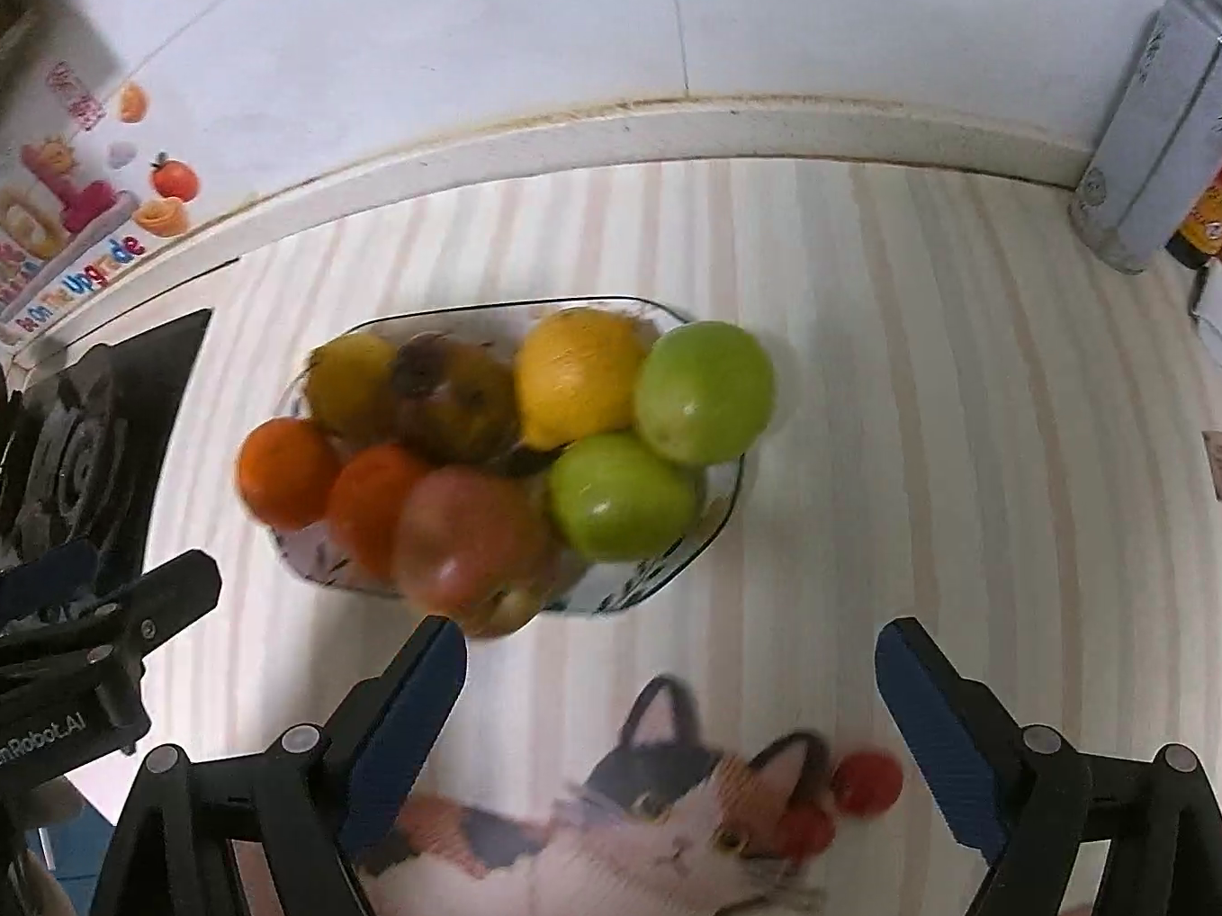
breadth of the green apple located at (705,400): 53 millimetres
distance camera to the green apple located at (705,400): 197 millimetres
estimated depth of the small red tomato located at (869,778): 194 millimetres
